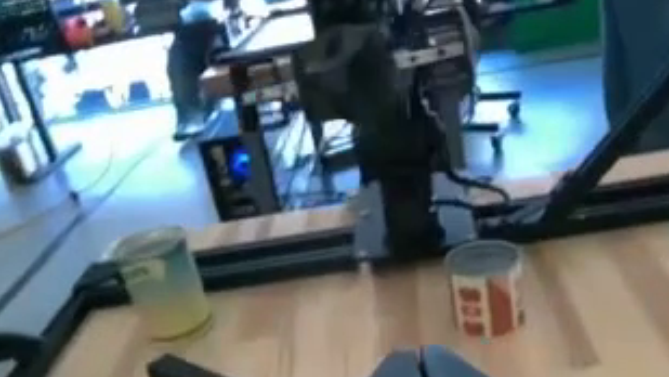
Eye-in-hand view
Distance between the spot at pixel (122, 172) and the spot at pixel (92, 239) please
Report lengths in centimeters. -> roughly 97.9 cm
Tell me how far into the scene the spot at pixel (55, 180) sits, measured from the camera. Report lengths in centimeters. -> 423.5 cm, roughly.
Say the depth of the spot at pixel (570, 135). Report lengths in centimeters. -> Its depth is about 319.6 cm.
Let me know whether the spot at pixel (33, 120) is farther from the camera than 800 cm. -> no
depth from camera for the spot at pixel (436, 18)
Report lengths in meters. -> I'd estimate 0.538 m.
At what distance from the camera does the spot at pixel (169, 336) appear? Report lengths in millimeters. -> 657 mm from the camera.
